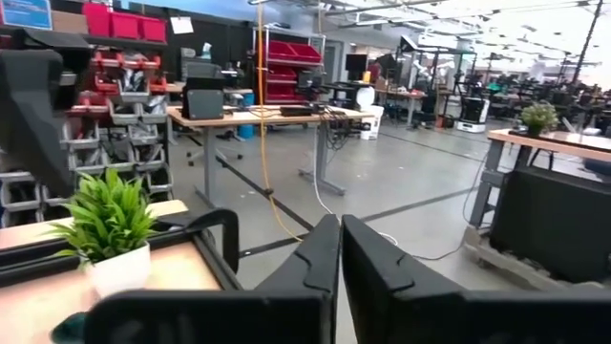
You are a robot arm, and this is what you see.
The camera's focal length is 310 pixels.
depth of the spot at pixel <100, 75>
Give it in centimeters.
I'd say 177.8 centimeters.
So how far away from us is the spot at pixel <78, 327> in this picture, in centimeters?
19.7 centimeters from the camera.
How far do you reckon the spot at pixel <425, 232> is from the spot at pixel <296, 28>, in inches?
Estimated: 166.7 inches.
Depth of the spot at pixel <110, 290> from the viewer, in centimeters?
39.7 centimeters, roughly.
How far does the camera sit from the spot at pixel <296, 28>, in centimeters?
It's 525.3 centimeters away.
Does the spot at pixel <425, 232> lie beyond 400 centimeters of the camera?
no
